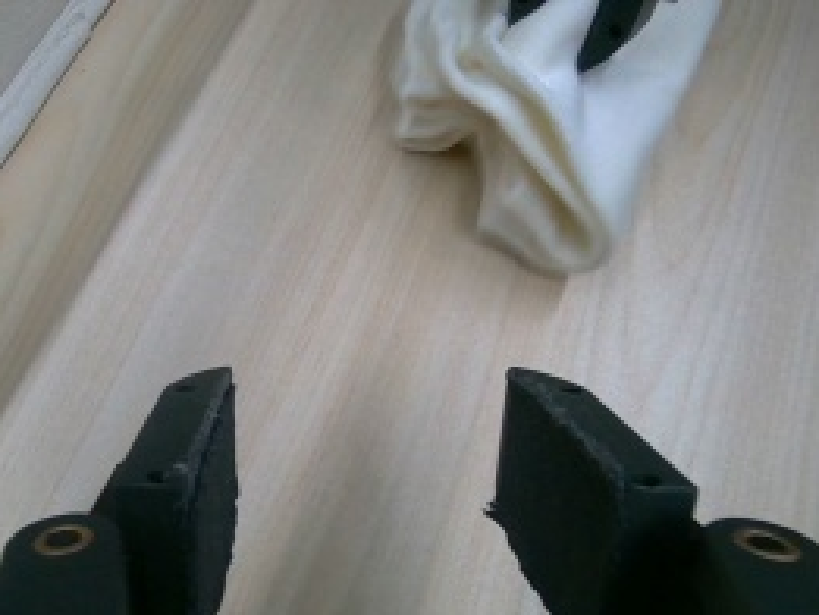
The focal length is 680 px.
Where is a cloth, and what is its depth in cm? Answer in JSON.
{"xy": [556, 127], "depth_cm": 15.7}
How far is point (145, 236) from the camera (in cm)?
17.7
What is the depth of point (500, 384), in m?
0.166
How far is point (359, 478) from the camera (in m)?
0.157
